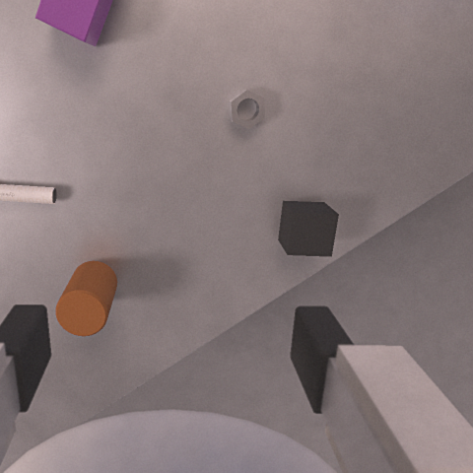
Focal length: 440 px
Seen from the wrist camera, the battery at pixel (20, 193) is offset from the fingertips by 9 centimeters left.
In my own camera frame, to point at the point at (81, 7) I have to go up.
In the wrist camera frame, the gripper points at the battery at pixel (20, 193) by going up.
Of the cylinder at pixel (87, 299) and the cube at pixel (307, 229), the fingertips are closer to the cylinder.
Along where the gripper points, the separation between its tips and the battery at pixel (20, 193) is 14 centimeters.
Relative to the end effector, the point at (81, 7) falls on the left.
